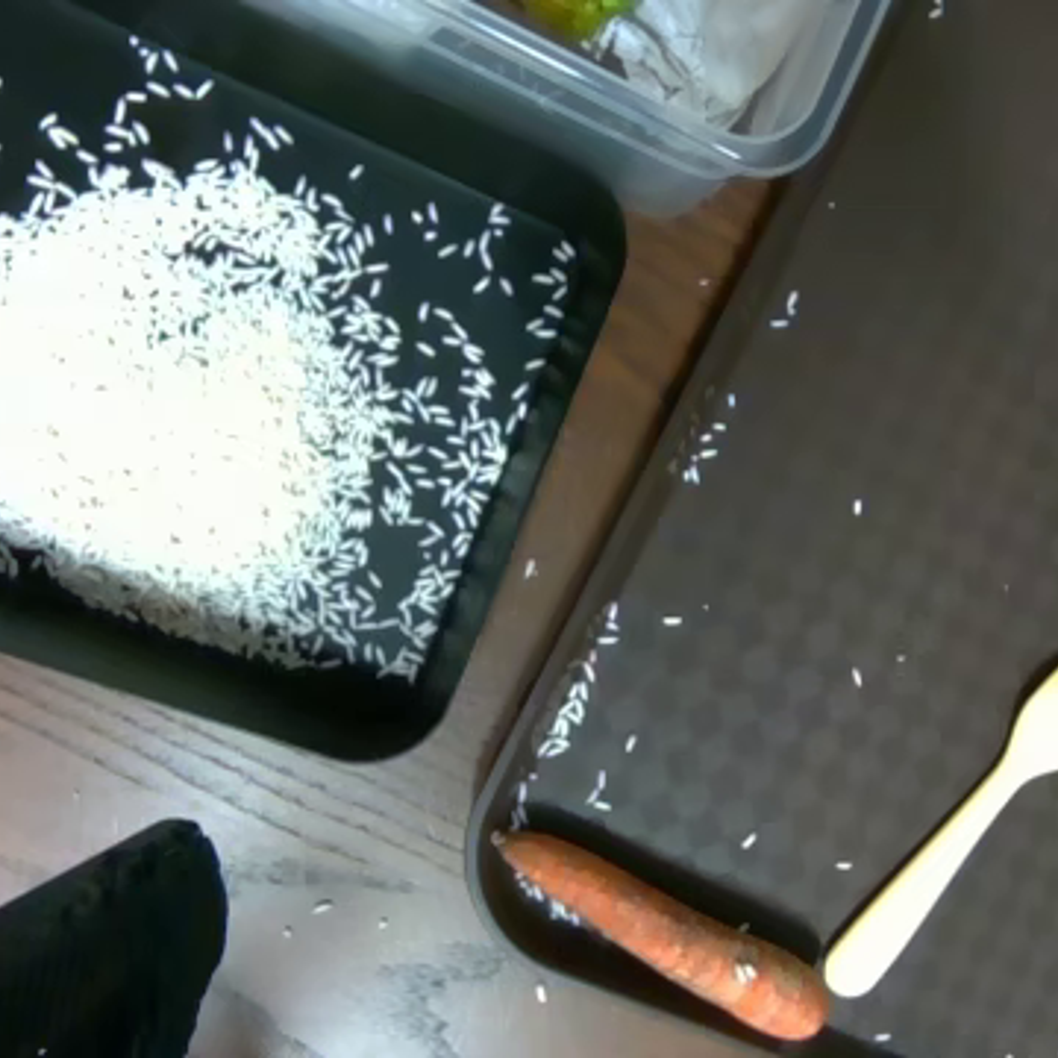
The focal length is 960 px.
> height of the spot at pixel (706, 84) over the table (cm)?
about 4.0 cm
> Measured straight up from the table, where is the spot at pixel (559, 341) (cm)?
about 0.0 cm
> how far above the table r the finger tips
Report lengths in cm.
about 23.3 cm
